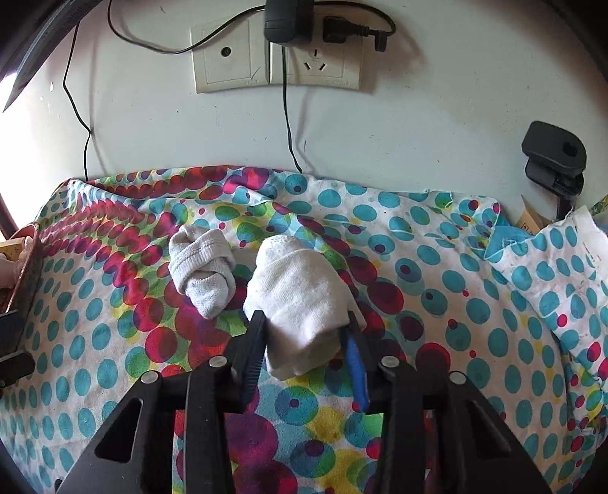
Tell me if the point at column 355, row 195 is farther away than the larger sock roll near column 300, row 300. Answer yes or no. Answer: Yes.
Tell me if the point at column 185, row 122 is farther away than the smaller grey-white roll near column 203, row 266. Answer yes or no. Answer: Yes.
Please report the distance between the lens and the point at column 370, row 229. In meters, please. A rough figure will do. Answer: From the lens, the point at column 370, row 229 is about 0.21 m away.
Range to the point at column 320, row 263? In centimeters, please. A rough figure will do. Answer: From the lens, the point at column 320, row 263 is about 12 cm away.
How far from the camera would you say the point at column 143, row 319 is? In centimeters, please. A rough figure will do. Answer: Seen from the camera, the point at column 143, row 319 lies at a depth of 15 cm.
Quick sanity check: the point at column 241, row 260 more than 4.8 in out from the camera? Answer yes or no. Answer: Yes.
